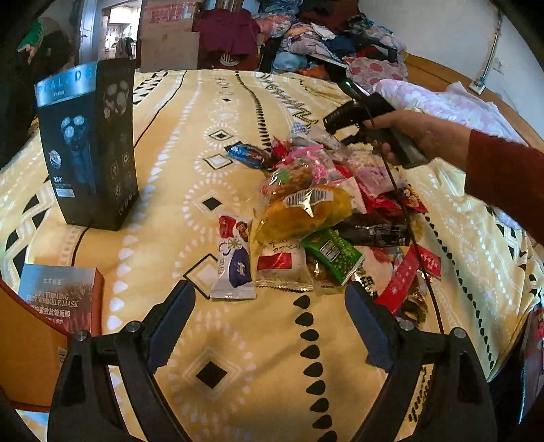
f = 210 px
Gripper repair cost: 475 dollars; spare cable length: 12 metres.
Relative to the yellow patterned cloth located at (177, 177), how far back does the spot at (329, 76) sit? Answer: It's 32.6in farther away.
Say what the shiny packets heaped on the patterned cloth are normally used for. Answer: holding snacks or sweets
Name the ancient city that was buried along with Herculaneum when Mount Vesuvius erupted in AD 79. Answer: The city was Pompeii.
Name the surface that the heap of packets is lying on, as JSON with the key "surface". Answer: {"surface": "yellow patterned cloth"}
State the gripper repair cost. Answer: 475 dollars
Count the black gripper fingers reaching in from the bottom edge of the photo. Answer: two
